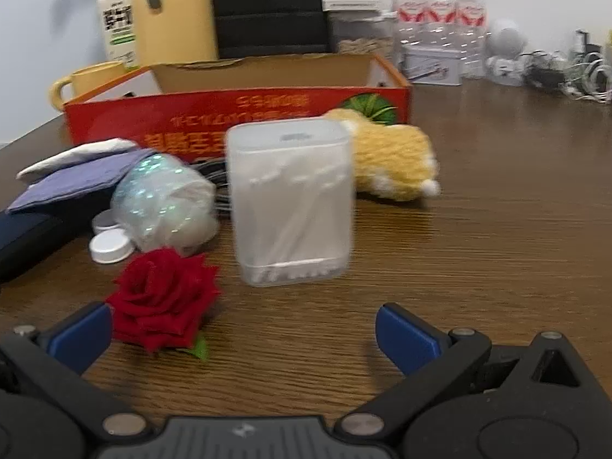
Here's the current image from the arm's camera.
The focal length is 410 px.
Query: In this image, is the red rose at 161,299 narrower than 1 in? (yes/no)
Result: No
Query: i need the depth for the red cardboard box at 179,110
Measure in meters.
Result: 0.352 m
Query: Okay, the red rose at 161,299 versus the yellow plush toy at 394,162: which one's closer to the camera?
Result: The red rose
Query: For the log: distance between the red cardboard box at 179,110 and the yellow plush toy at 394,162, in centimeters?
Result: 19.2 cm
